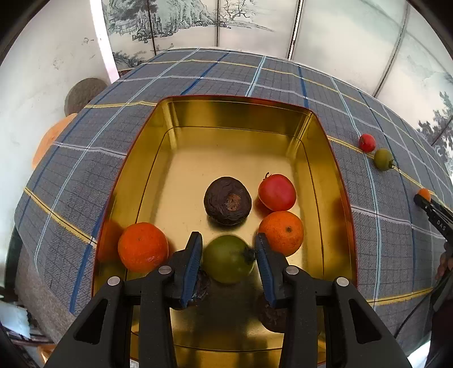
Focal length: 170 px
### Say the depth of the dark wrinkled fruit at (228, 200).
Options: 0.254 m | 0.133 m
0.133 m

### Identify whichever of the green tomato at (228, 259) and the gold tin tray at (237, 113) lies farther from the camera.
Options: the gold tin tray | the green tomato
the gold tin tray

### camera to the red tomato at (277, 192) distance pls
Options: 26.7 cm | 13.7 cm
13.7 cm

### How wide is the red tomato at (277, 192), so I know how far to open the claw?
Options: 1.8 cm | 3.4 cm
3.4 cm

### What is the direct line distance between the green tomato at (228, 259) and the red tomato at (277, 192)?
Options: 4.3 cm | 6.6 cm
6.6 cm

